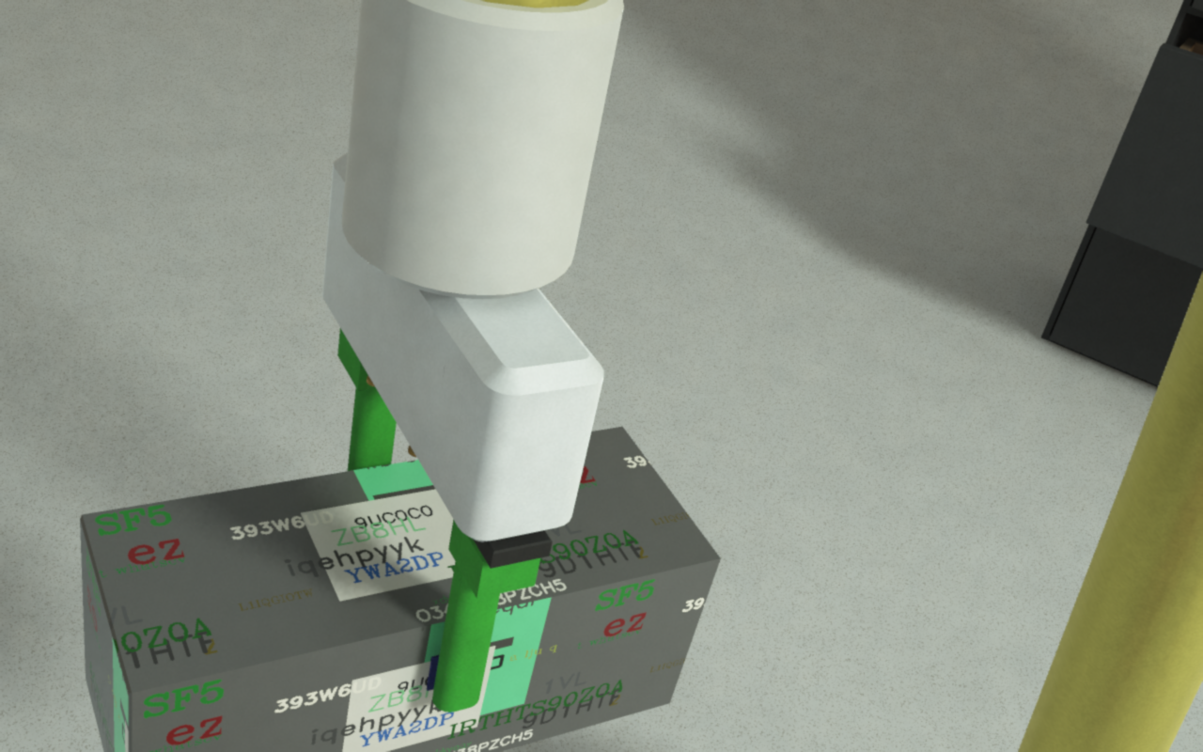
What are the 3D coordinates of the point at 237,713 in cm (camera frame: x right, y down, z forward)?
(-10.1, 9.3, 36.3)

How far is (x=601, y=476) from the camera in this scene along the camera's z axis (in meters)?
0.447

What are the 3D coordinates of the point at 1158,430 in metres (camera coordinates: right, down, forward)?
(0.180, 0.018, 0.425)

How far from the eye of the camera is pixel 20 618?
2.619 feet

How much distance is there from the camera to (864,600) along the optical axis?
37.12 inches

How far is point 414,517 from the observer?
0.412 metres

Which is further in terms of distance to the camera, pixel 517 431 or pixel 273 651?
pixel 273 651

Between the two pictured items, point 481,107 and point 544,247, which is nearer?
point 481,107

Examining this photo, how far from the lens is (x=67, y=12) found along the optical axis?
5.157 feet

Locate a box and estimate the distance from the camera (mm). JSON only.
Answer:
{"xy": [364, 615], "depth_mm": 376}

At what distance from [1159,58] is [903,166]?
1.905 ft

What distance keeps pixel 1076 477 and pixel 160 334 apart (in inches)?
30.45

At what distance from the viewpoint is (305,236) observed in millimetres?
1233

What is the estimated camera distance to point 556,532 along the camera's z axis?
0.420 meters

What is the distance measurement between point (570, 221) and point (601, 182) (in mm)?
1119

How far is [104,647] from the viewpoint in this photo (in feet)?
1.214

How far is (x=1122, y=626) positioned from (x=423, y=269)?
0.287 metres

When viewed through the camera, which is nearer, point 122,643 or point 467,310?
point 467,310
